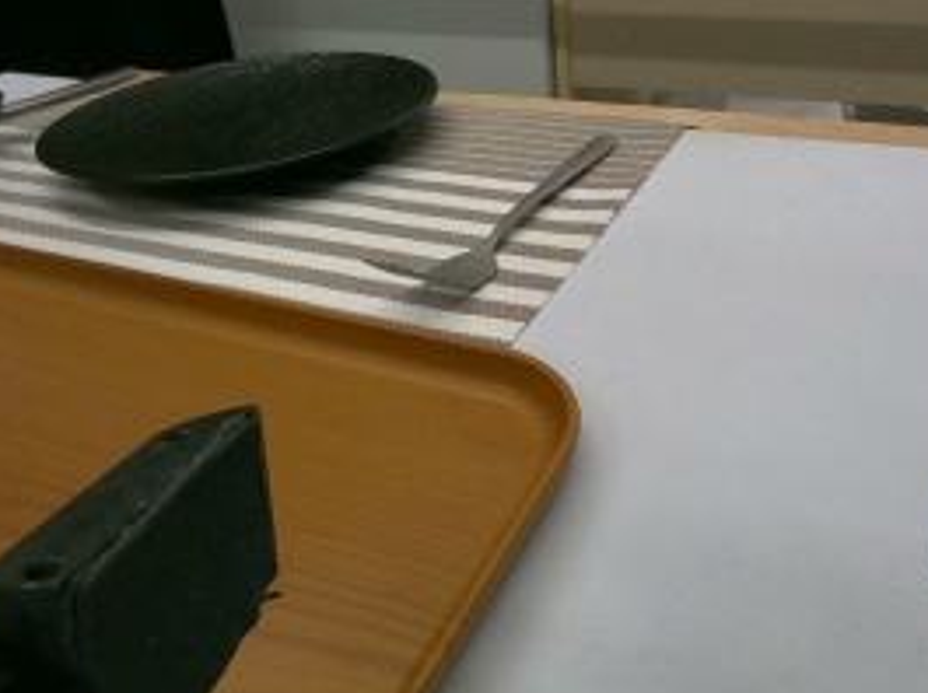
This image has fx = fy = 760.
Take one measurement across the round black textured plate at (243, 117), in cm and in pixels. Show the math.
True size ~ 20.3 cm
Edges: (36, 152), (436, 86)
Apparent size = sqrt((436 - 36)**2 + (152 - 86)**2) = 405 px
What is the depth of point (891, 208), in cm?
31.6
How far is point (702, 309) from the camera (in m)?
0.261
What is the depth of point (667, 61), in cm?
138.0
